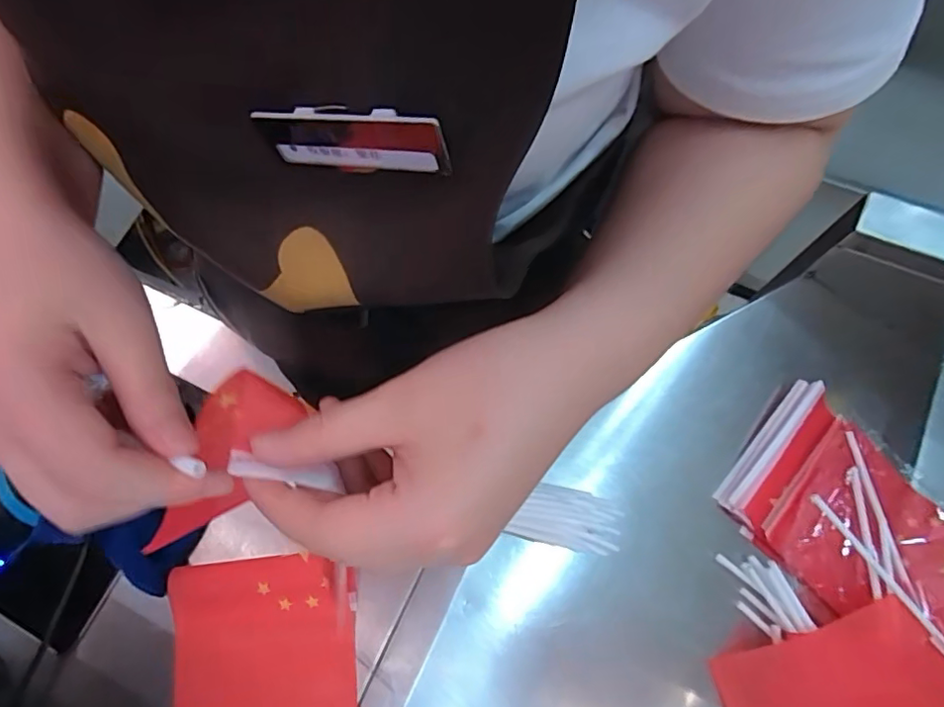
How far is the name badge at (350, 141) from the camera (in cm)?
19.2
